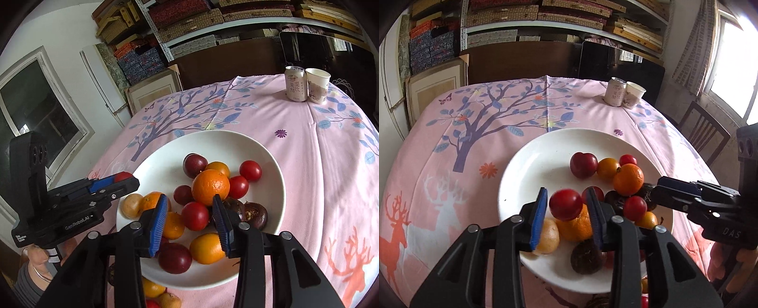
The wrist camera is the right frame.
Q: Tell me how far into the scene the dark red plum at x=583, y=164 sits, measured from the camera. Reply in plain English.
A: The camera sees the dark red plum at x=583, y=164 at a depth of 20.6 centimeters.
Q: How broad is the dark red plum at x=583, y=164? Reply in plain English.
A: The physical width of the dark red plum at x=583, y=164 comes out to 4.1 centimeters.
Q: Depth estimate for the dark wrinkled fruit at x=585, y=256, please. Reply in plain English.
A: Seen from the camera, the dark wrinkled fruit at x=585, y=256 lies at a depth of 12.0 centimeters.
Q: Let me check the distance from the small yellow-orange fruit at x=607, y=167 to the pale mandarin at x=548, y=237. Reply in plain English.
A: Between the small yellow-orange fruit at x=607, y=167 and the pale mandarin at x=548, y=237, the distance is 12.9 centimeters.
